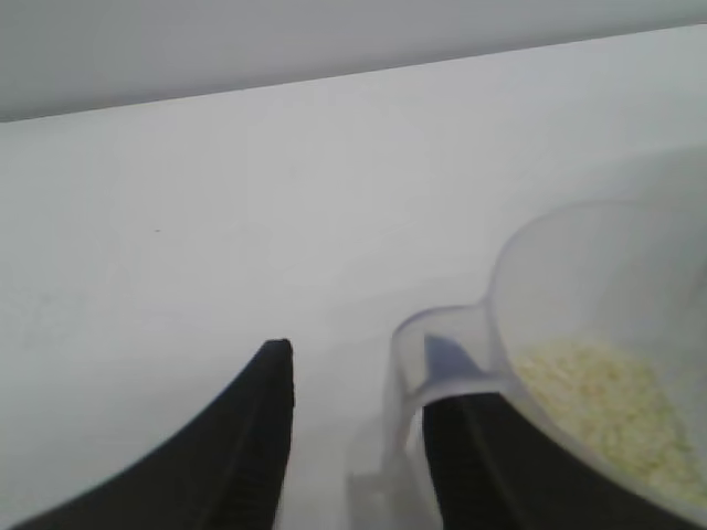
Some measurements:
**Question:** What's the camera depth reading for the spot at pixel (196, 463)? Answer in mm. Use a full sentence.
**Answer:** The depth at the spot at pixel (196, 463) is 75 mm.

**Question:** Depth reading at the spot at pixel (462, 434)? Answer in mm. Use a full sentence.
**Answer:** From the lens, the spot at pixel (462, 434) is about 89 mm away.

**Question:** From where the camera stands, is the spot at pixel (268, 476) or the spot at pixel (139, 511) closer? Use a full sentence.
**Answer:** The nearer to the camera, of the spot at pixel (268, 476) and the spot at pixel (139, 511), is the spot at pixel (139, 511).

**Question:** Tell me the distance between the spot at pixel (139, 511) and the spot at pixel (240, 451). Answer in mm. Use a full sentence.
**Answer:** The spot at pixel (139, 511) and the spot at pixel (240, 451) are 17 mm apart.

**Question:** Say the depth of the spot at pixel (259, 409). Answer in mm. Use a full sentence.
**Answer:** In camera coordinates, the spot at pixel (259, 409) has a depth of 90 mm.

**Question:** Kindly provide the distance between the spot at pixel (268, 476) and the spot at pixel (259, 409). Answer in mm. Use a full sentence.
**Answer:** The spot at pixel (268, 476) and the spot at pixel (259, 409) are 13 mm apart.

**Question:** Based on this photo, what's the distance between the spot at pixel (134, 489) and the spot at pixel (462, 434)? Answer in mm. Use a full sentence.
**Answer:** The straight-line distance between the spot at pixel (134, 489) and the spot at pixel (462, 434) is 47 mm.

